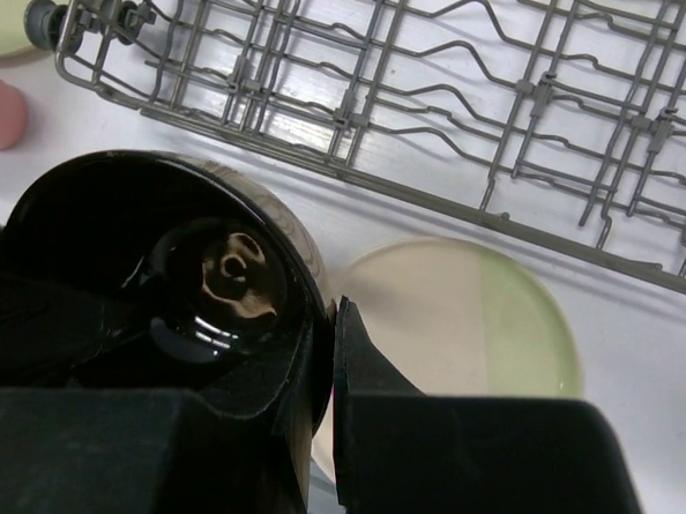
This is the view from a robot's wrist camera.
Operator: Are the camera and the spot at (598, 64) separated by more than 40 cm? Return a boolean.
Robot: False
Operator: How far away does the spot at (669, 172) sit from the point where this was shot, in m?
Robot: The depth is 0.314 m.
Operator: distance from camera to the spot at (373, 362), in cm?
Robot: Depth: 9.3 cm.
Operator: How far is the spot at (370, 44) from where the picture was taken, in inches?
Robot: Its depth is about 13.0 in.
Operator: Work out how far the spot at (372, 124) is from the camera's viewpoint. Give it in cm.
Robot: 33.3 cm, roughly.
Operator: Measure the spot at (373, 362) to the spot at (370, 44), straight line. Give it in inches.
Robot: Close to 11.7 in.
